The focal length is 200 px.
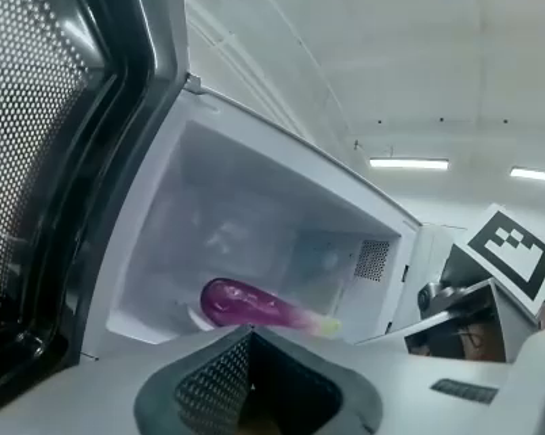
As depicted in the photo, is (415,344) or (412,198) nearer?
(415,344)

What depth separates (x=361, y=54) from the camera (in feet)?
7.407

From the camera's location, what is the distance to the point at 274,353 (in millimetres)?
79

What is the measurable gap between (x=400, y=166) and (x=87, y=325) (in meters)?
3.833

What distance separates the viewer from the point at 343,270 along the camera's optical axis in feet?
1.021

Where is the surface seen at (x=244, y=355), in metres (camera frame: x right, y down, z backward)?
(-0.013, 0.068, -0.087)

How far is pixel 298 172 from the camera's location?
0.182m

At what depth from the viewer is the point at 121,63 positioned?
0.069 metres

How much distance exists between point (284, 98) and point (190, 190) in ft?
8.513

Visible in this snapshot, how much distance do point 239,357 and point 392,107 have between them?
3897 millimetres

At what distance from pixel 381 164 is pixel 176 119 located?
12.457ft

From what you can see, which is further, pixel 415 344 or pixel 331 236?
pixel 331 236

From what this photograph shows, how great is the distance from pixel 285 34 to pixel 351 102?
1626mm

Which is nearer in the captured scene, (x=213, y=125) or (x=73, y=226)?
(x=73, y=226)

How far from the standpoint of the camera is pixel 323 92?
2769mm

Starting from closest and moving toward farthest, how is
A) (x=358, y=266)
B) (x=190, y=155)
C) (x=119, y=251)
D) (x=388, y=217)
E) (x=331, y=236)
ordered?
(x=119, y=251)
(x=190, y=155)
(x=388, y=217)
(x=358, y=266)
(x=331, y=236)

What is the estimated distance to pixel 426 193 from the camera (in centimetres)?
349.6

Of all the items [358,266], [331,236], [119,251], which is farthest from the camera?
[331,236]

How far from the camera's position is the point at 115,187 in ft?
0.323

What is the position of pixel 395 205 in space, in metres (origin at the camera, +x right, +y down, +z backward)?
(0.153, -0.015, -0.237)

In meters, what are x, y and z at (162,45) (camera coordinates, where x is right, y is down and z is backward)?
(-0.055, -0.089, -0.078)

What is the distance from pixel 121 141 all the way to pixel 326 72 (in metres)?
3.520

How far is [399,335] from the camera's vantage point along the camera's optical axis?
93 mm
